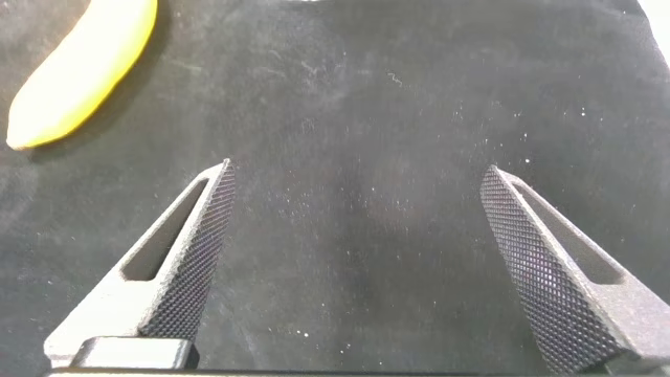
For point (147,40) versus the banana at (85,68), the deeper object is point (147,40).
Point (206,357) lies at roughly 173 mm from the camera.
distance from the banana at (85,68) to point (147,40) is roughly 53 mm
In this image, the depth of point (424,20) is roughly 260 mm.
